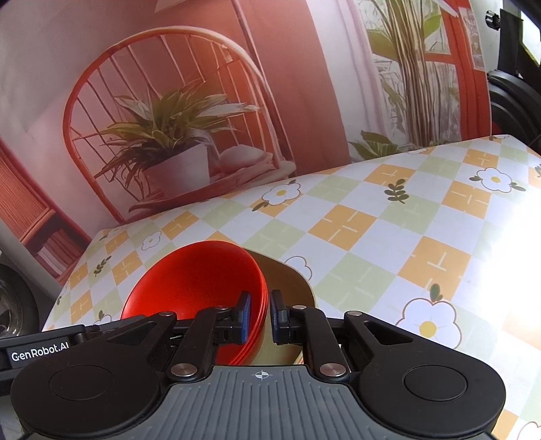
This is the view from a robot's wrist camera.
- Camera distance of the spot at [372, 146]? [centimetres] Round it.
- approx. 49 cm
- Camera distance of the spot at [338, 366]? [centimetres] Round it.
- approx. 6 cm
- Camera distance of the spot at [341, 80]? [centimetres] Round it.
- approx. 41 cm
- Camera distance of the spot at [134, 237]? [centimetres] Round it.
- approx. 46 cm
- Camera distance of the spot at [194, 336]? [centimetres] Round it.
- approx. 7 cm
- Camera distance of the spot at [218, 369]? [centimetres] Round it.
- approx. 6 cm
